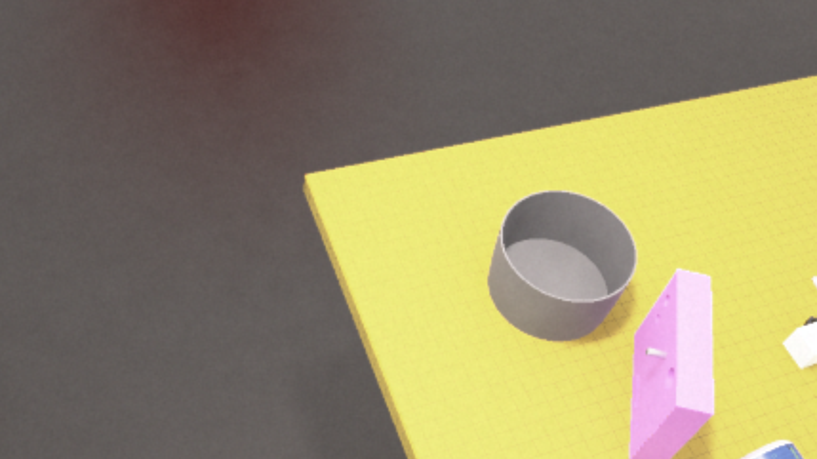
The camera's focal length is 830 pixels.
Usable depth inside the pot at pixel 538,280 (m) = 0.069
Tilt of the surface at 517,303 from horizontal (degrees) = 88
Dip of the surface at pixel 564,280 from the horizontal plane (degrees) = 0
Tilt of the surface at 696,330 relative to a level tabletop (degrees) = 0
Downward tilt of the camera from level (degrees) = 51
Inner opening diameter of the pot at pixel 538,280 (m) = 0.121
